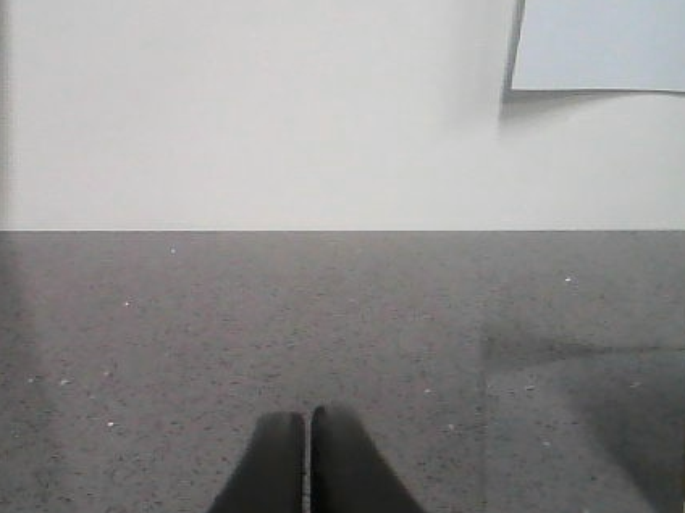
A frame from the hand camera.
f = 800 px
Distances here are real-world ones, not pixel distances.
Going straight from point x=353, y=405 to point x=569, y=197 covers 35.6cm.
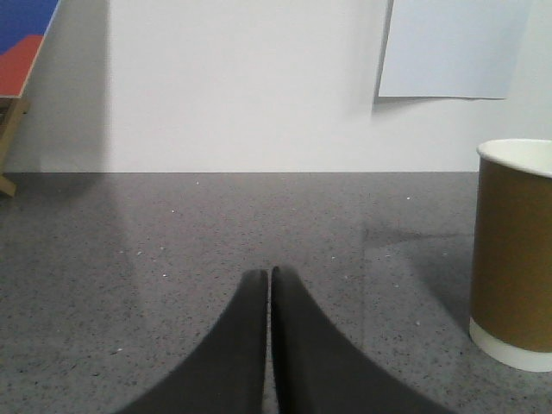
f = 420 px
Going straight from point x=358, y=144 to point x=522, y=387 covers 44.4cm.
